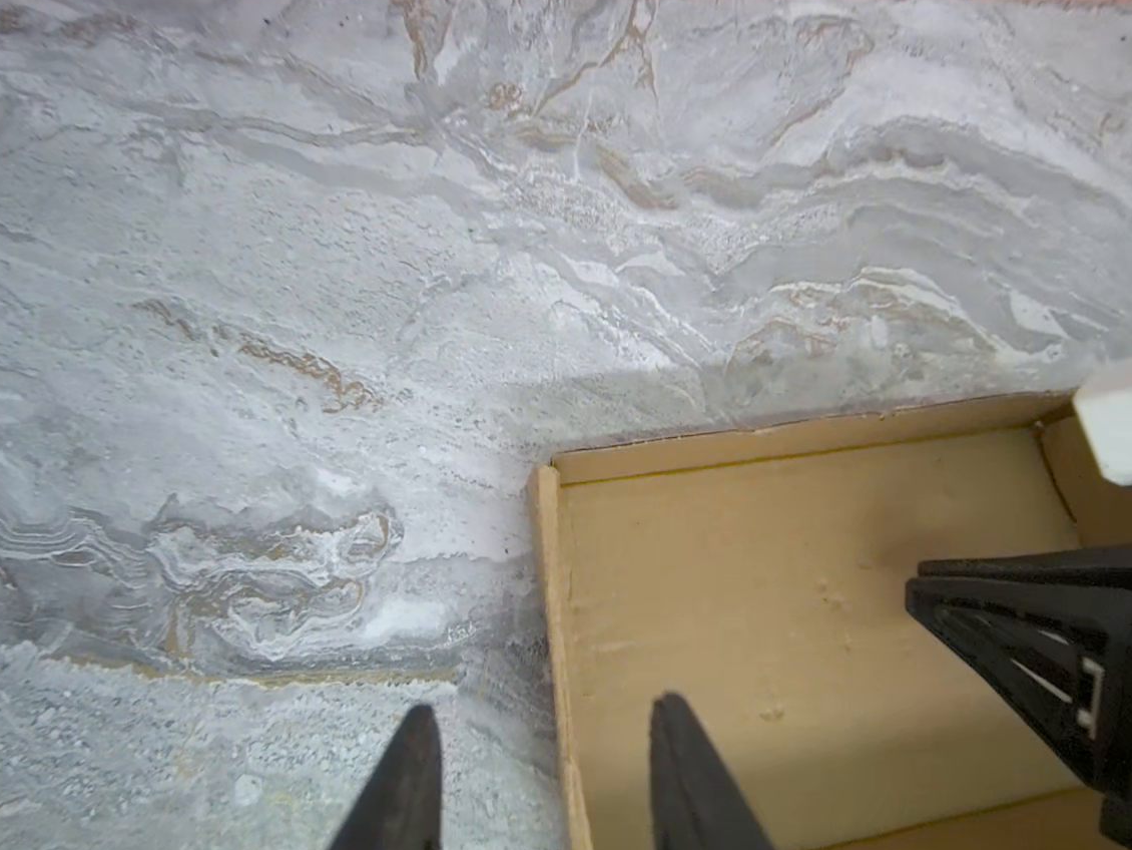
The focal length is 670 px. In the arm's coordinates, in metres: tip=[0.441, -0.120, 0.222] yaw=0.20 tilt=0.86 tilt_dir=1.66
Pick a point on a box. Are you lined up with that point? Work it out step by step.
Box: at (734, 551)
Where the gripper would land if it went straight down: (478, 678)
Gap right in the picture ≈ 0.118 m
Gap up in the picture ≈ 0.048 m
Picture right, in the arm's axes = (cos(yaw), sin(yaw)) = (cos(0.20), sin(0.20)) = (0.980, 0.199)
Picture up, in the arm's axes = (-sin(yaw), cos(yaw)) = (-0.199, 0.980)
Move = gap right × picture right + gap up × picture up = 0.118 × (0.980, 0.199) + 0.048 × (-0.199, 0.980) = (0.106, 0.071) m
Goal = tip + move = (0.441, -0.120) + (0.106, 0.071) = (0.547, -0.049) m
Length of the move = √(0.106² + 0.071²) = 0.128 m
Lined up (within 0.02 m)? 0.128 ≥ 0.02, so no
